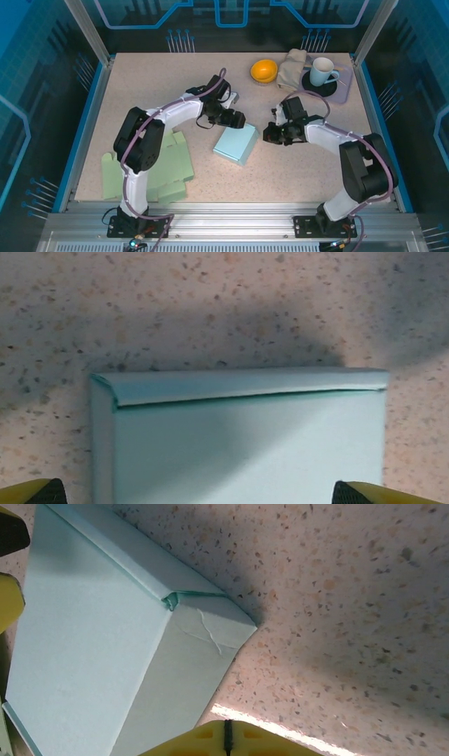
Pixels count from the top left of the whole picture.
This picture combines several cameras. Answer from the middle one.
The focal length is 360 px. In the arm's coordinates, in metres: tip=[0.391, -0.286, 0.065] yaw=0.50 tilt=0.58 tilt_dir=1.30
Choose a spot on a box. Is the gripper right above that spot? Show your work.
Box: at (240, 479)
Spot straight below the gripper: (184, 484)
Gap right in the picture ≈ 0.019 m
Gap up in the picture ≈ -0.001 m
Picture right, in the arm's axes = (cos(yaw), sin(yaw)) = (cos(0.50), sin(0.50)) = (0.878, 0.479)
Picture up, in the arm's axes = (-sin(yaw), cos(yaw)) = (-0.479, 0.878)
Move = gap right × picture right + gap up × picture up = 0.019 × (0.878, 0.479) + (-0.001) × (-0.479, 0.878) = (0.017, 0.008) m
Goal = tip + move = (0.391, -0.286) + (0.017, 0.008) = (0.408, -0.278) m
Length of the move = √(0.017² + 0.008²) = 0.019 m
Lined up (within 0.02 m)? 0.019 < 0.02, so yes
